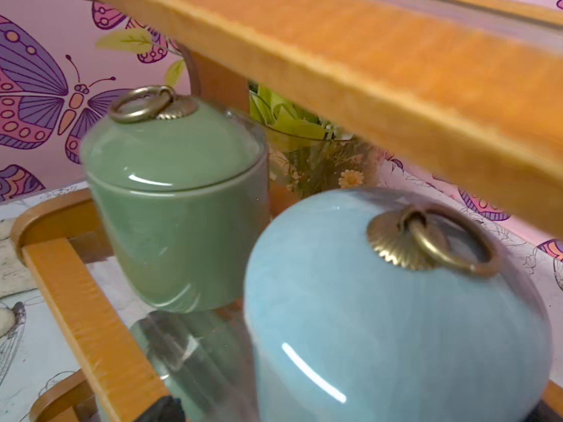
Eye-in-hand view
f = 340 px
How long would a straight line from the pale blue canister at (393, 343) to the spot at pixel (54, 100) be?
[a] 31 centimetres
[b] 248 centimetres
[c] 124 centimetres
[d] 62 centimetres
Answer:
d
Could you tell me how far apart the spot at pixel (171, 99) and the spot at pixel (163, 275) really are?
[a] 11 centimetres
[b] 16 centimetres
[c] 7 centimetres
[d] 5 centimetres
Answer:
c
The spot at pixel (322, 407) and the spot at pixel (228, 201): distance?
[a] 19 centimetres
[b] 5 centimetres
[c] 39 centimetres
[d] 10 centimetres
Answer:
d
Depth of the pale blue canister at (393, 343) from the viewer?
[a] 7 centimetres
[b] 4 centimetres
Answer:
a
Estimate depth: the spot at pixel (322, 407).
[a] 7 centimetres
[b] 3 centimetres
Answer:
a
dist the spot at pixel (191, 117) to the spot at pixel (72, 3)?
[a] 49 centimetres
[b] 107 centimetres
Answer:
a
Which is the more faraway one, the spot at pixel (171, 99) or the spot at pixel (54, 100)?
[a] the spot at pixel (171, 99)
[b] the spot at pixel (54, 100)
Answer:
b
